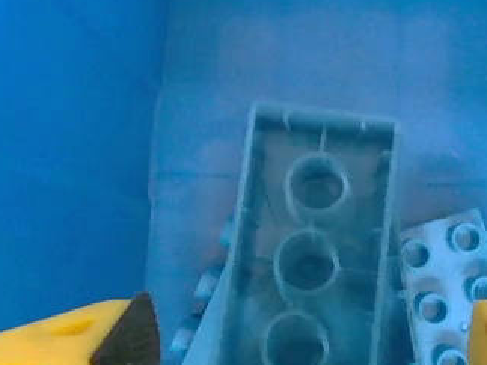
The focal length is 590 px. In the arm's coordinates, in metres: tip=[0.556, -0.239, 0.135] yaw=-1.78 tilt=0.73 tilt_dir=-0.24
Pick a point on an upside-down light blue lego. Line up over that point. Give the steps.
Upside-down light blue lego: pixel (308, 276)
Spot straight below the gripper: (303, 316)
Offset right in the picture ≈ 0.001 m
Offset up in the picture ≈ 0.009 m
Picture right, in the arm's axes = (cos(yaw), sin(yaw)) = (cos(-1.78), sin(-1.78)) = (-0.208, -0.978)
Picture up, in the arm's axes = (-sin(yaw), cos(yaw)) = (0.978, -0.208)
Move = offset right × picture right + offset up × picture up = 0.001 × (-0.208, -0.978) + 0.009 × (0.978, -0.208) = (0.009, -0.003) m
New position = tip + move = (0.556, -0.239) + (0.009, -0.003) = (0.565, -0.242) m
Distance to move = √(0.009² + (-0.003)²) = 0.009 m
Already lined up (within 0.02 m)? 0.009 < 0.02, so yes
